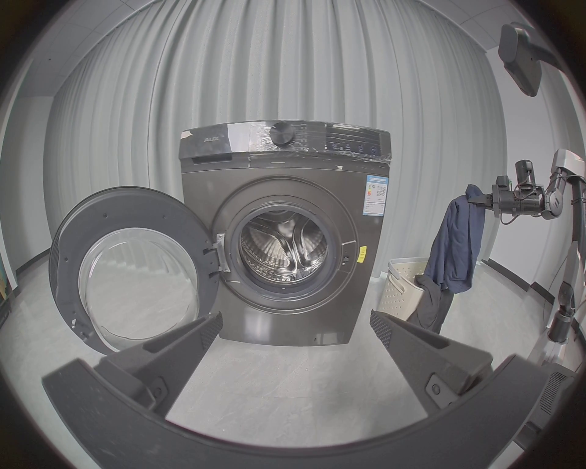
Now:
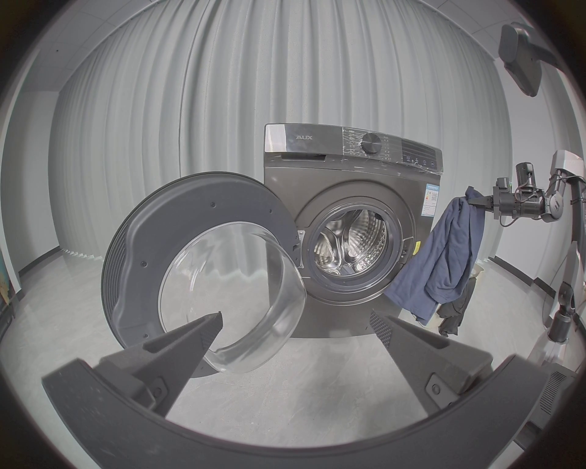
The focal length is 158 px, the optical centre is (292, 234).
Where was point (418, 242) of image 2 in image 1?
[364, 247]
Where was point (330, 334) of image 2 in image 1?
[276, 342]
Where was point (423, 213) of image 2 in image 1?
[366, 212]
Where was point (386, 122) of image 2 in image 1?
[354, 115]
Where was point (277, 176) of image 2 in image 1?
[191, 181]
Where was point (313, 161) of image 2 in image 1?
[223, 161]
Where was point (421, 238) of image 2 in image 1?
[367, 242]
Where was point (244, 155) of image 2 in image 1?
hidden
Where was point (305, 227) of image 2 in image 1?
[224, 230]
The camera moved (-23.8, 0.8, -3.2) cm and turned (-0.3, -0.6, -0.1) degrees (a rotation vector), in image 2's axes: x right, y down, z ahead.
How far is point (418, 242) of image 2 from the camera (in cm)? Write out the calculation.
In image 1: (364, 247)
Lens distortion: too large to triangulate
Depth by eye ≈ 47.8 cm
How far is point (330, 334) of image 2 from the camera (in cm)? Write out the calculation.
In image 1: (276, 342)
Lens distortion: too large to triangulate
Depth by eye ≈ 63.4 cm
